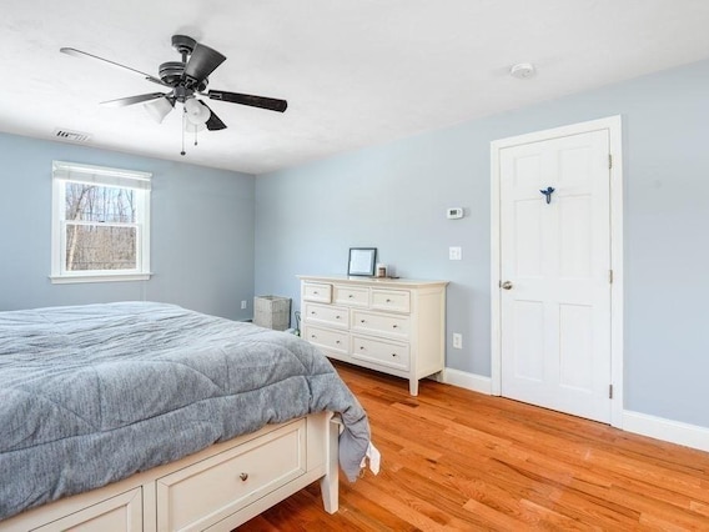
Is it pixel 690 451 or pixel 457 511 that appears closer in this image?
pixel 457 511

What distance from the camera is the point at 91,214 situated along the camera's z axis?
4.31 metres

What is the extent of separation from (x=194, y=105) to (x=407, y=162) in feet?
6.94

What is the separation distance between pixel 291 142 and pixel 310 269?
1.52 meters

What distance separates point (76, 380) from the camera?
118cm

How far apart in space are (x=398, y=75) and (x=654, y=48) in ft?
4.61

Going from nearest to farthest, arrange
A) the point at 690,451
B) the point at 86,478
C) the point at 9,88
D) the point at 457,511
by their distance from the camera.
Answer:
the point at 86,478 < the point at 457,511 < the point at 690,451 < the point at 9,88

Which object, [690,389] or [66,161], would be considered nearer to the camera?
[690,389]

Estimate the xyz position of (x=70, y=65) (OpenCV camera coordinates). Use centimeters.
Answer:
(-170, -120, 240)

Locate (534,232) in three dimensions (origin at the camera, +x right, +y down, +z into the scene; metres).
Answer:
(1.34, -0.25, 2.94)

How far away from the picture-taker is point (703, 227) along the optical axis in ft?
7.50

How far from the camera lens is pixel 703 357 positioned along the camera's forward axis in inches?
90.1

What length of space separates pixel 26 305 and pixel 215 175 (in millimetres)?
2448

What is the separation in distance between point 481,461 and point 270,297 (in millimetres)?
3569

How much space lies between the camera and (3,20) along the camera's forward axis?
1.96 meters

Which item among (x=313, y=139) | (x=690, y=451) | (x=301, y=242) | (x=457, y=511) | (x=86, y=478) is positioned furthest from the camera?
(x=301, y=242)

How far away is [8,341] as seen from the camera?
165 cm

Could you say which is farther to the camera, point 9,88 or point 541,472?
point 9,88

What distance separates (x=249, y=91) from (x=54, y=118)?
6.02 ft

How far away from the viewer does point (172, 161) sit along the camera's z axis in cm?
480

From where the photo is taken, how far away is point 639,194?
249 cm

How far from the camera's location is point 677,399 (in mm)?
2368

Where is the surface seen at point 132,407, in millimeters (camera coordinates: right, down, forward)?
(-665, 426, 1203)
